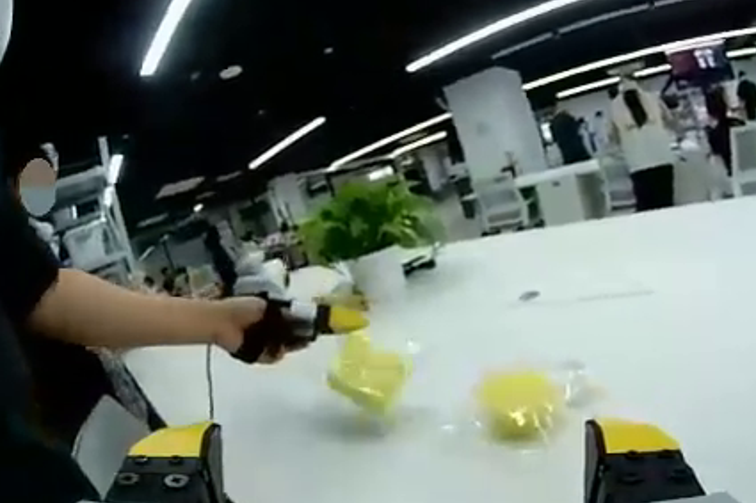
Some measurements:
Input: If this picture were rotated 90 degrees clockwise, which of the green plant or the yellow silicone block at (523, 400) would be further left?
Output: the yellow silicone block
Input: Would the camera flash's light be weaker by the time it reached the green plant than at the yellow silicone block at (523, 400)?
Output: yes
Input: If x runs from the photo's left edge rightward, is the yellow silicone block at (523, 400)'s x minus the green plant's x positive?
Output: yes
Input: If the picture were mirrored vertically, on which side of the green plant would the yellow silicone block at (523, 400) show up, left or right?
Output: right
